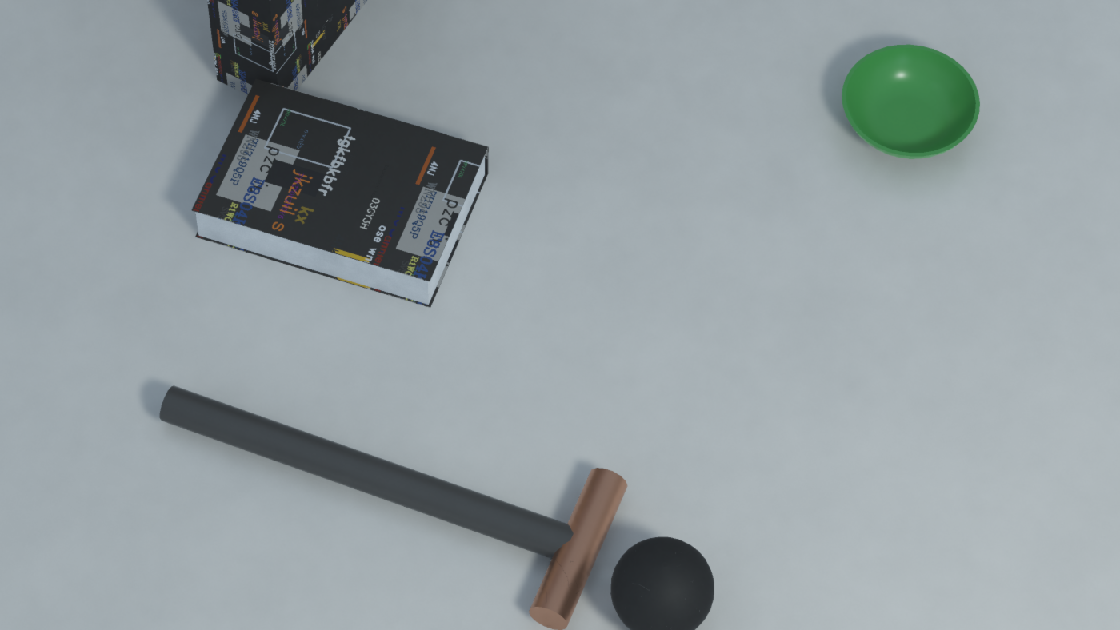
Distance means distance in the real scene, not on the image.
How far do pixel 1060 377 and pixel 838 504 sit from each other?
0.19m

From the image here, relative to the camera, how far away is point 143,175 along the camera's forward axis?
7.219 feet

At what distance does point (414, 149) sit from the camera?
217.6cm

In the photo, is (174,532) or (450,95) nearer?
(174,532)

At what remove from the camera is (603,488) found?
2044 mm

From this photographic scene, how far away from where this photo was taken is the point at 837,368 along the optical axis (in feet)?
6.98

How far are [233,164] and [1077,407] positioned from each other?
1.980 feet

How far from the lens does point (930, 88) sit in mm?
2246

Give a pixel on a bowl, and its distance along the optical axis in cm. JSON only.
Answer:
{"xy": [910, 101], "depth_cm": 224.3}

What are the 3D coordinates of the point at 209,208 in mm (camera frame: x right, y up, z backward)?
(-241, 73, -2146)

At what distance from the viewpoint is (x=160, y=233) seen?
85.62 inches

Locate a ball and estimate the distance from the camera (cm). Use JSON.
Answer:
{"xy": [662, 586], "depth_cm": 196.5}

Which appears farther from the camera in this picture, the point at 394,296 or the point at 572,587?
the point at 394,296

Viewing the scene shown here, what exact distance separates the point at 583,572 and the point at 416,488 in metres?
0.12

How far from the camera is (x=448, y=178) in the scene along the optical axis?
2.16 metres

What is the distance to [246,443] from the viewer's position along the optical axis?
2066 mm

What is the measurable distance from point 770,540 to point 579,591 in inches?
5.35

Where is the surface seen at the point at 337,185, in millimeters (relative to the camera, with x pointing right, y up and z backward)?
(-154, 89, -2158)
